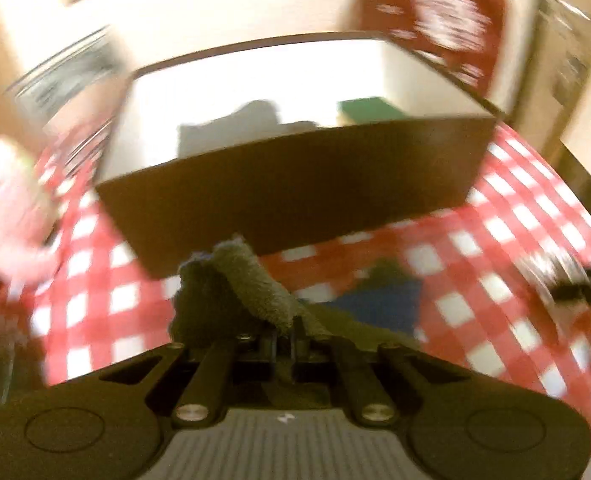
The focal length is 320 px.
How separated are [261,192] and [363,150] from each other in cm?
8.0

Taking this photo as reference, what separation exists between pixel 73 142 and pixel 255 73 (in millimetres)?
288

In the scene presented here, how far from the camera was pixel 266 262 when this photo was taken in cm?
27.8

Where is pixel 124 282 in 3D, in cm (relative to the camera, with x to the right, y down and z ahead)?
(-16.3, 4.0, 26.8)

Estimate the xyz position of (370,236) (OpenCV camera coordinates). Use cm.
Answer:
(7.0, -0.3, 29.3)

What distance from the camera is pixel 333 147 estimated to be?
0.209 m

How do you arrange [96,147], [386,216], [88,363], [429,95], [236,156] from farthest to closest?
[96,147] > [429,95] > [386,216] > [88,363] > [236,156]

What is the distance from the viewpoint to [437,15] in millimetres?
322

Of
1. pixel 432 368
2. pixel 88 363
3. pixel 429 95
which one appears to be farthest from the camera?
pixel 429 95

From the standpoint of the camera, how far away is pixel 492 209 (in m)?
0.310

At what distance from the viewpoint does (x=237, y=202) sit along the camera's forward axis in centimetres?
22.6

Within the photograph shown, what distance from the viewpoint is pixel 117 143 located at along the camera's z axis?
24.4 centimetres

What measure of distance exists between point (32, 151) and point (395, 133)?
61.7 cm

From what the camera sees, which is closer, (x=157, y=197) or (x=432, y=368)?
(x=432, y=368)

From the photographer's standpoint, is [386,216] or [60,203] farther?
[60,203]

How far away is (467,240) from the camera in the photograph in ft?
0.938

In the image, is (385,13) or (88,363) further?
(385,13)

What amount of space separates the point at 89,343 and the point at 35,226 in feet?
0.489

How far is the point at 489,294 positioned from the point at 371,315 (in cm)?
11.9

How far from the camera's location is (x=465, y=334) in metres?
0.227

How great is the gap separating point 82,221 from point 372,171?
32.9cm

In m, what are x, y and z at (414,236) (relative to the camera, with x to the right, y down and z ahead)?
(0.115, -0.004, 0.291)

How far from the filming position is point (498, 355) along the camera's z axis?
8.28 inches
